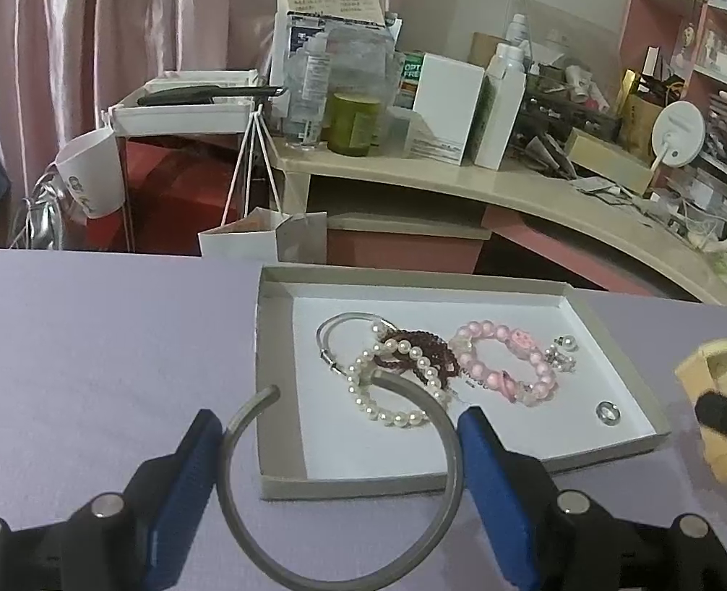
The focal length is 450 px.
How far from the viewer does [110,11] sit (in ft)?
2.184

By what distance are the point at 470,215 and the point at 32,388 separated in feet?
2.441

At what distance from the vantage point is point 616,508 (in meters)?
0.237

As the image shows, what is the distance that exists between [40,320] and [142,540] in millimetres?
310

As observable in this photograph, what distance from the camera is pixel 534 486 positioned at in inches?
3.15

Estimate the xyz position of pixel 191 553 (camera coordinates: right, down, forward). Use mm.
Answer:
(-84, 128, 181)

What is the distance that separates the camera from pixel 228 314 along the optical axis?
0.330 m

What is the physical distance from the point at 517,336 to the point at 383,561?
217 millimetres

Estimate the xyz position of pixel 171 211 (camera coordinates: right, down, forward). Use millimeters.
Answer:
(-290, -129, 621)

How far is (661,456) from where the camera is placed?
0.279 metres

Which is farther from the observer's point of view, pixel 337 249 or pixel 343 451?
pixel 337 249

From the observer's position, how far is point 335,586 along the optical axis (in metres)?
0.094

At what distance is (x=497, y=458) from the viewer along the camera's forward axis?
92 mm

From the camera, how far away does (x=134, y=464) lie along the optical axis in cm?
21.3

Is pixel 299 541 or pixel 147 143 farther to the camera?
pixel 147 143

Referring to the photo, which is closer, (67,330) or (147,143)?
(67,330)

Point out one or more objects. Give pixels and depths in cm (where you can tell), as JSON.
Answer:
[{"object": "dark red bead bracelet", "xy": [416, 342]}, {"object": "watch", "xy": [720, 407]}, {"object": "curved desk", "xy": [561, 197], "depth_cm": 76.0}, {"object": "pink bead bracelet", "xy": [496, 342]}, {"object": "white bag", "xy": [264, 234], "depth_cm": 59.5}, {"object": "thin silver hoop", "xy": [337, 328]}]

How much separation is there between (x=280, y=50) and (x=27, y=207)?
1.761 ft
